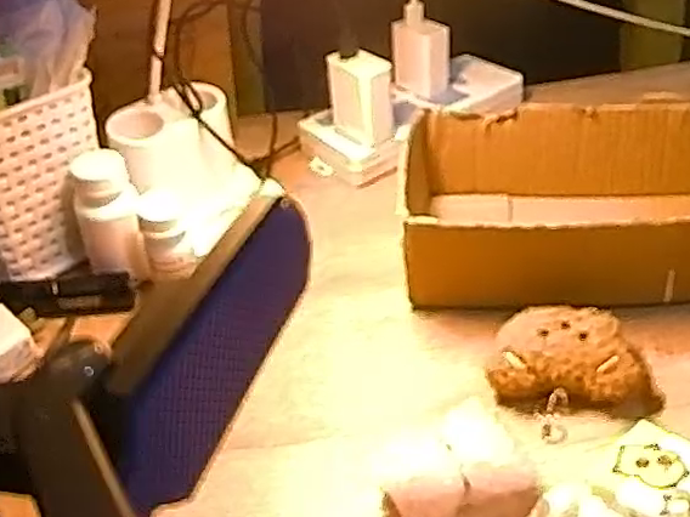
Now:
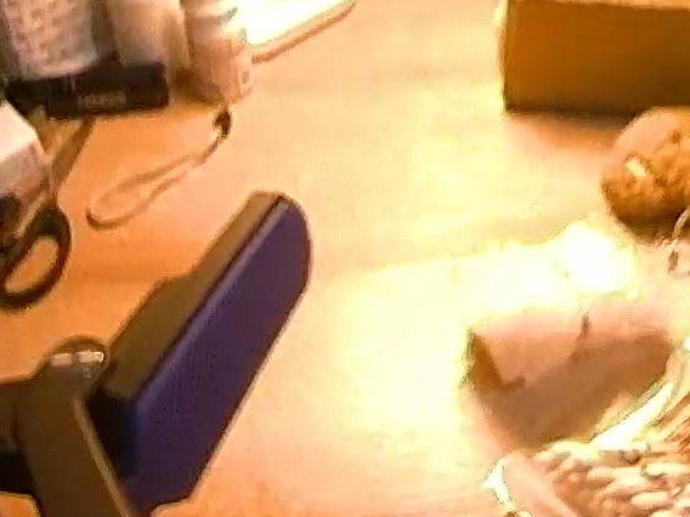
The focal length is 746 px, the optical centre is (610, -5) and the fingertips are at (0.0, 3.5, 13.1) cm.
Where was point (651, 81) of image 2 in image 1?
[528, 283]
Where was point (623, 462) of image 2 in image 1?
out of view
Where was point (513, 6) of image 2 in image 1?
[407, 230]
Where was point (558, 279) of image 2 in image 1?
[443, 450]
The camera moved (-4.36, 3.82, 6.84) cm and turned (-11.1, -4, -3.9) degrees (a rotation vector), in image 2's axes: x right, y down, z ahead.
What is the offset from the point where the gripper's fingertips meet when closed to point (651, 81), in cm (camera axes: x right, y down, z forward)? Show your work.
Match in image 1: (528, 283)
Lens distortion: too large to triangulate
Depth ≈ 33.8 cm
Right of the camera = (x - centre x) × depth / focal length = (651 - 610) × 33.8 / 746 = 1.9 cm
Down from the camera = (y - centre y) × depth / focal length = (81 - (-5)) × 33.8 / 746 = 3.9 cm
Offset = (right, down, depth) - fingertips = (1.9, 3.9, 33.8) - (0.0, 3.5, 13.1) = (1.9, 0.4, 20.7) cm
If I closed now, would that point be between the fingertips? no
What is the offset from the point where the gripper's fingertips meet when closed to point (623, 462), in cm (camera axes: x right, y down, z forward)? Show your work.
Match in image 1: out of view, so can't triangulate
Depth ≈ 17.2 cm
Right of the camera ≈ 0.4 cm
Down from the camera ≈ 12.6 cm
Offset = (right, down, depth) - fingertips = (0.4, 12.6, 17.2) - (0.0, 3.5, 13.1) = (0.4, 9.1, 4.1) cm
If I closed now, would that point be between the fingertips? no
